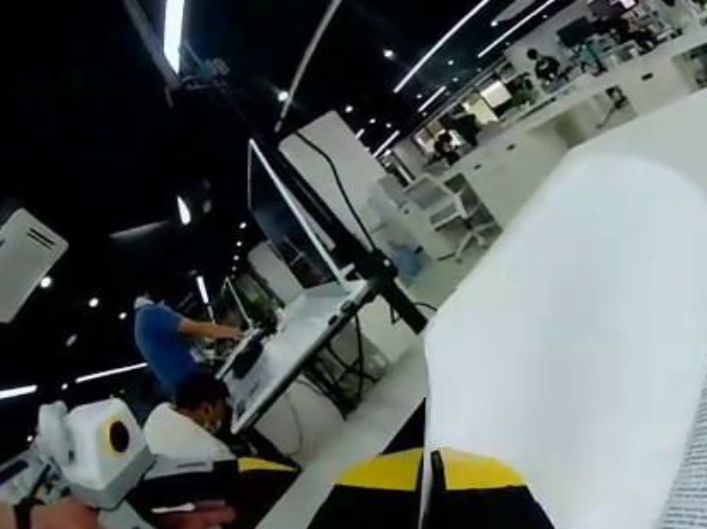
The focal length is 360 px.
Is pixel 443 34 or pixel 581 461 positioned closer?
pixel 581 461

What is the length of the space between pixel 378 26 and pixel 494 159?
8.760ft

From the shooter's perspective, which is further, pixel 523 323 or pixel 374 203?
pixel 374 203

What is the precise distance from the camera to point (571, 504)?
0.14 metres

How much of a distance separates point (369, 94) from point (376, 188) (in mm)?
2196

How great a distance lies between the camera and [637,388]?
0.551 feet

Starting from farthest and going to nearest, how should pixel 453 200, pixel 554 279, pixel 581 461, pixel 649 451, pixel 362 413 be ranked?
pixel 453 200, pixel 362 413, pixel 554 279, pixel 581 461, pixel 649 451

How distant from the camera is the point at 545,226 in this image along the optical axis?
21.37 inches

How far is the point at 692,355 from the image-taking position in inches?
5.70

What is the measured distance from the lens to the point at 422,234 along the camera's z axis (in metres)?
3.51

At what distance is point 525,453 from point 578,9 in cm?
620.9

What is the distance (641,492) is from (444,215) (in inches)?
126.67

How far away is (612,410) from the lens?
173 mm

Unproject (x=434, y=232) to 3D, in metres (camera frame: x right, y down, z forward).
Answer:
(0.767, -0.307, 3.384)

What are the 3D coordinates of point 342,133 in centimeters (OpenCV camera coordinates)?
(-20.6, -181.6, 482.5)

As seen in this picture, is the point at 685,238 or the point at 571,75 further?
the point at 571,75

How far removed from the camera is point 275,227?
2.025 ft

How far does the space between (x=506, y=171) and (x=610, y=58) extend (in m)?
3.58

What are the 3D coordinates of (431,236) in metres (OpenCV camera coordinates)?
(0.749, -0.279, 3.454)

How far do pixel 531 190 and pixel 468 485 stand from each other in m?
2.62

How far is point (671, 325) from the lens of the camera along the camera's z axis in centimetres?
18.0

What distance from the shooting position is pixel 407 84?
507.6 centimetres

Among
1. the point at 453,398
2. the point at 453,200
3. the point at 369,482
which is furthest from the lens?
the point at 453,200
